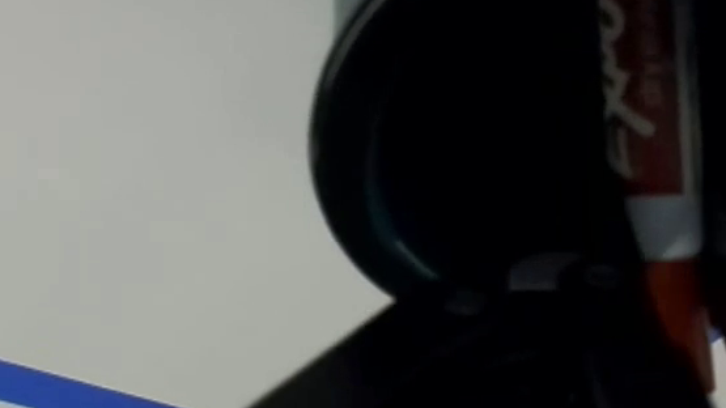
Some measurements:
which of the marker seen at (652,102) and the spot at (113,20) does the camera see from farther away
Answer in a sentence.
The spot at (113,20), it's more distant.
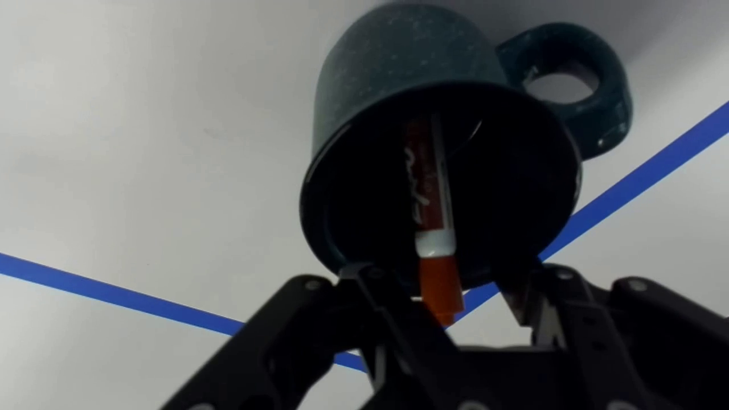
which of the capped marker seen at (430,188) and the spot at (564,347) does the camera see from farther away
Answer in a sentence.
The capped marker seen at (430,188), it's more distant.
